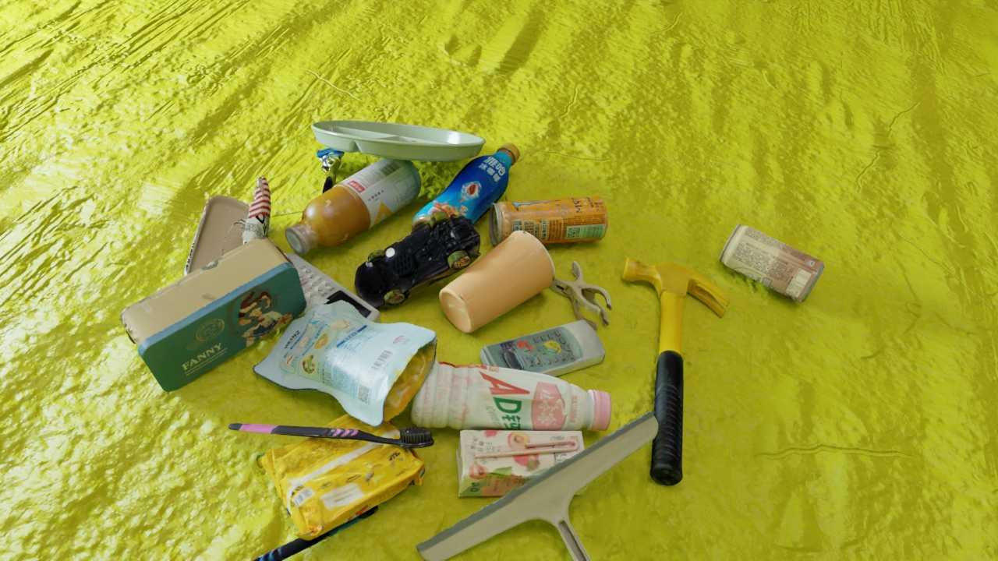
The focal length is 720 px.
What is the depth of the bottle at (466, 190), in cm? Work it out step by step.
Opposite edges: (413, 226), (517, 148)
Physical size across the view ≈ 17.1 cm
Apparent size = sqrt((517 - 413)^2 + (226 - 148)^2) = 130 px
Depth = focal length * physical size / apparent size = 720 * 17.1 / 130 = 94.7 cm
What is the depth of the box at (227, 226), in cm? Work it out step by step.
Opposite edges: (264, 177), (185, 275)
Physical size across the view ≈ 14.7 cm
Apparent size = sqrt((264 - 185)^2 + (275 - 177)^2) = 126 px
Depth = focal length * physical size / apparent size = 720 * 14.7 / 126 = 84.0 cm
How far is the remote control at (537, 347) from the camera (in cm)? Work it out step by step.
Opposite edges: (483, 364), (597, 332)
Physical size across the view ≈ 13.1 cm
Apparent size = sqrt((597 - 483)^2 + (364 - 332)^2) = 118 px
Depth = focal length * physical size / apparent size = 720 * 13.1 / 118 = 79.9 cm
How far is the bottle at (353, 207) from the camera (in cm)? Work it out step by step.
Opposite edges: (287, 242), (417, 169)
Physical size across the view ≈ 18.5 cm
Apparent size = sqrt((417 - 287)^2 + (242 - 169)^2) = 149 px
Depth = focal length * physical size / apparent size = 720 * 18.5 / 149 = 89.4 cm
